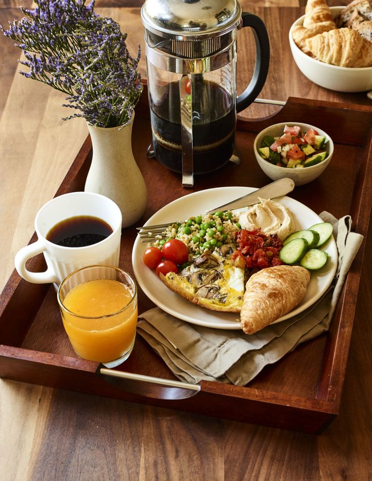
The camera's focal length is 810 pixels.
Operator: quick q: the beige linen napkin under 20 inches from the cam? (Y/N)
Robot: N.
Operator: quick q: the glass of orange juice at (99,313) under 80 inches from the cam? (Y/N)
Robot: Y.
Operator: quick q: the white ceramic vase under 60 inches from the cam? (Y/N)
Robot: Y.
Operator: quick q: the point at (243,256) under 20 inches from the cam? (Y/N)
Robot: N.
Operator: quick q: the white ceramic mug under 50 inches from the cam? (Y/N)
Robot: Y.
